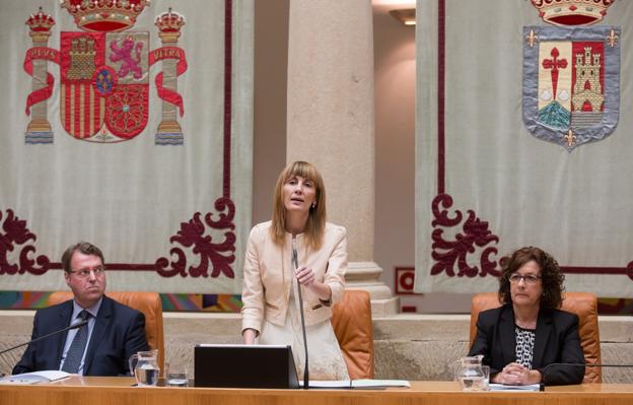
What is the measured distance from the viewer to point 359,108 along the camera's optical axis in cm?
1201

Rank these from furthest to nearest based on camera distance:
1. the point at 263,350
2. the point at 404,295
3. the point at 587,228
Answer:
the point at 404,295 → the point at 587,228 → the point at 263,350

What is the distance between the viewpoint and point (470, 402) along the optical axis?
6805mm

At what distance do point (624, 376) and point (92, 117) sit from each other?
3.39 metres

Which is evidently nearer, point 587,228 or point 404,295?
point 587,228

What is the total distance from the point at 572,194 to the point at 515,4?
1.10 meters

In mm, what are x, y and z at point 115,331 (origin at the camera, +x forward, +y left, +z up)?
(9258, 859, -549)

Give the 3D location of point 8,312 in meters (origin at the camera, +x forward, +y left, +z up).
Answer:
(12.52, 1.78, -0.63)

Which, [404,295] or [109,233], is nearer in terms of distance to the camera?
[109,233]

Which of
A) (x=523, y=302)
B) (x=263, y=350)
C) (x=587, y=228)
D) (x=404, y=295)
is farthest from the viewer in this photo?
(x=404, y=295)

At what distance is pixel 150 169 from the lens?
1253cm

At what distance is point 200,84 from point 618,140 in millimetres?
2410

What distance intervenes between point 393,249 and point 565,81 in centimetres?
646

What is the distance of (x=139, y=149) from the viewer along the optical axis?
12.5m

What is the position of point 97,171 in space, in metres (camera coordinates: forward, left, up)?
(12.55, 1.26, 0.18)

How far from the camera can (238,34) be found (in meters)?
12.4

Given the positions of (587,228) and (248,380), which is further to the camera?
(587,228)

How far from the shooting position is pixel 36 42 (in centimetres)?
1261

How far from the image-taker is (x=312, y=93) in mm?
11992

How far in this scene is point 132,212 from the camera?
41.0 ft

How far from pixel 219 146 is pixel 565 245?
2067mm

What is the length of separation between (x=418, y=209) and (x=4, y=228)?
245 centimetres

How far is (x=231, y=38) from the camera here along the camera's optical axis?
40.8 feet
